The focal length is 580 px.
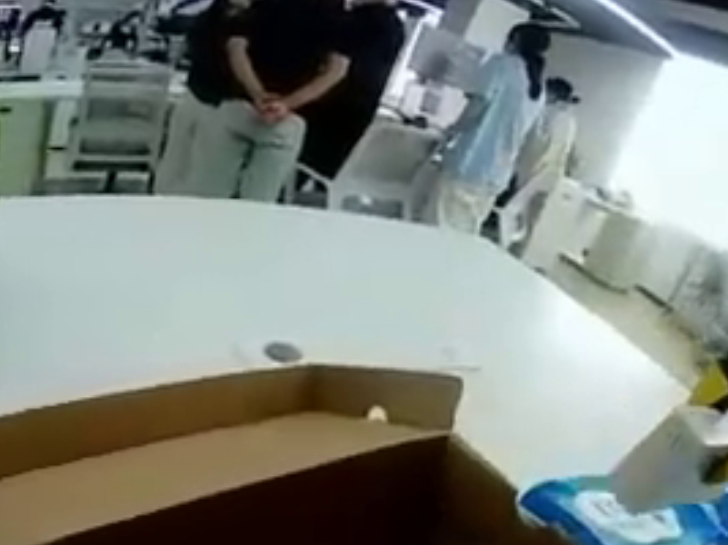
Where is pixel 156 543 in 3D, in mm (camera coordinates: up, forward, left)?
(-118, 234, 101)

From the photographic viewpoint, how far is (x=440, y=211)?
2538mm

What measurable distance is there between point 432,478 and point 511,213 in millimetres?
2850

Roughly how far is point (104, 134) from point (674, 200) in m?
4.17

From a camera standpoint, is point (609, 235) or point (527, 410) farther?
point (609, 235)

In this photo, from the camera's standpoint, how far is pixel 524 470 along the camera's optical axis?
0.49 meters

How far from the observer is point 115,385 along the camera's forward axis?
0.46 meters

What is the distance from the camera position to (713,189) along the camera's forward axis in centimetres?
410.5

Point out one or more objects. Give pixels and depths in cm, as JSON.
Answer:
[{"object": "blue soft packet", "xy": [642, 535], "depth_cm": 37.0}]

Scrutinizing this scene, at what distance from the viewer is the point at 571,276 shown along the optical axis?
411.8cm

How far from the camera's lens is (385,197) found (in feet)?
8.40

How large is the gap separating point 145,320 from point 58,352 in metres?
0.11

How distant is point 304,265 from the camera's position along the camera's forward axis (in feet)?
2.71

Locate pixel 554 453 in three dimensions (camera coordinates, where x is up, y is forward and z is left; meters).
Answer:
(-0.175, 0.526, -0.190)

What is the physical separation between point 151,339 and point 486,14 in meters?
5.46

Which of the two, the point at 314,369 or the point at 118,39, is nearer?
the point at 314,369

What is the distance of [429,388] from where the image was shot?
1.242 feet

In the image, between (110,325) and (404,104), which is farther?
(404,104)
